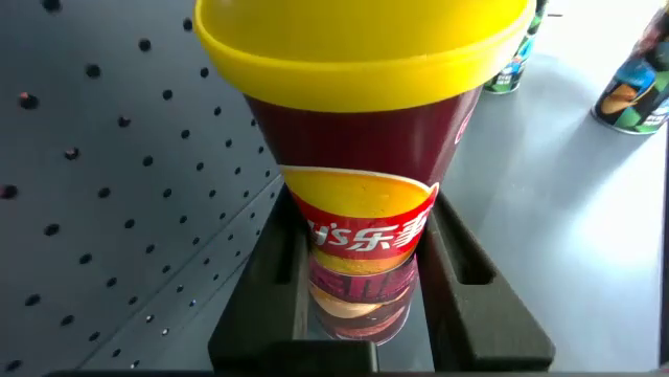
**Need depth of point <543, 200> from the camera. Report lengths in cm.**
31.2

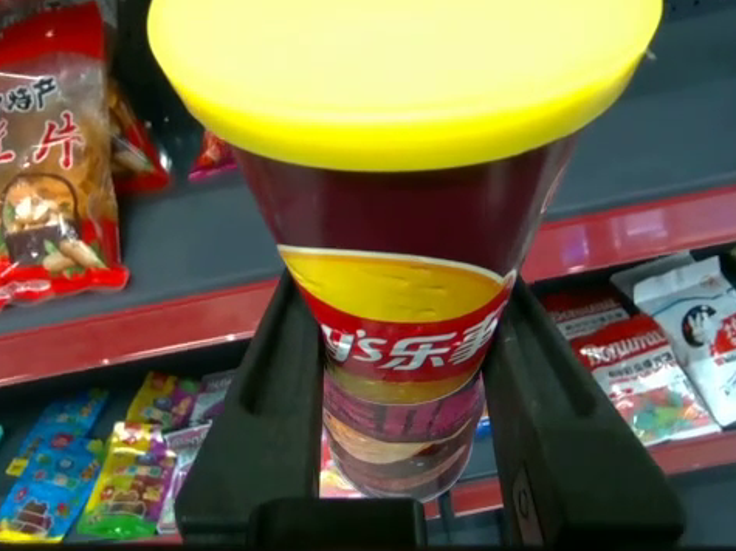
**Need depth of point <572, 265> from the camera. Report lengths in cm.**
35.9

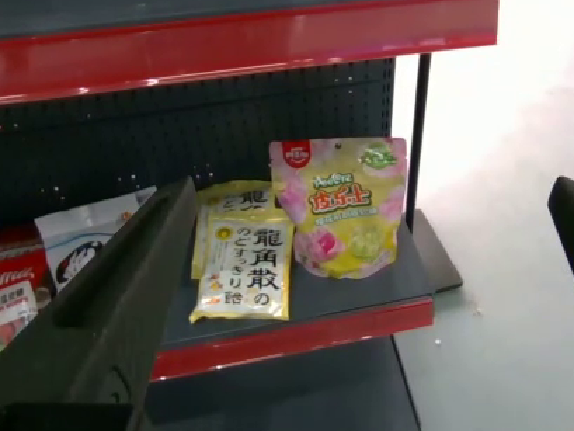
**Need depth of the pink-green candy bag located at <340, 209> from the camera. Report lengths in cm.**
60.1

